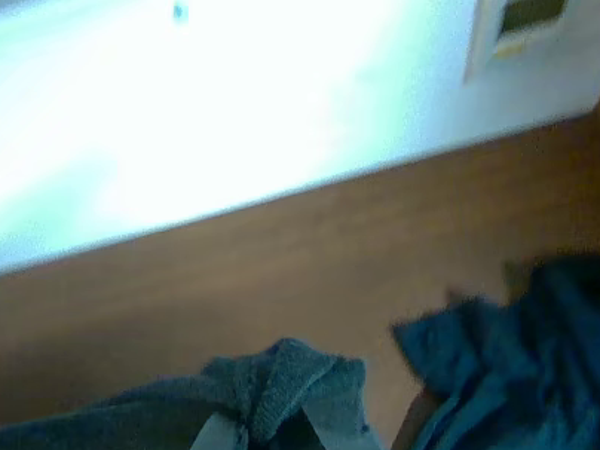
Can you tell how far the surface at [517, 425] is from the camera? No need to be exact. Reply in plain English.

Measured from the camera, the surface at [517, 425] is 51 centimeters away.

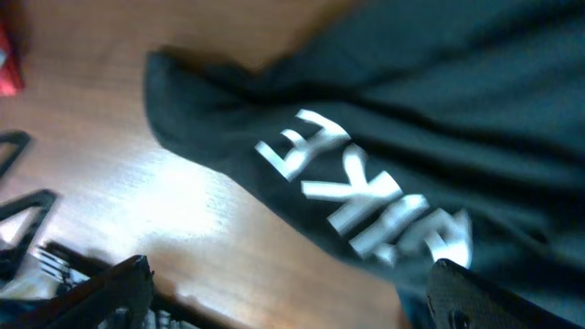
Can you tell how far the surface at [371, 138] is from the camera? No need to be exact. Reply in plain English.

Measured from the camera, the surface at [371, 138] is 28 centimeters away.

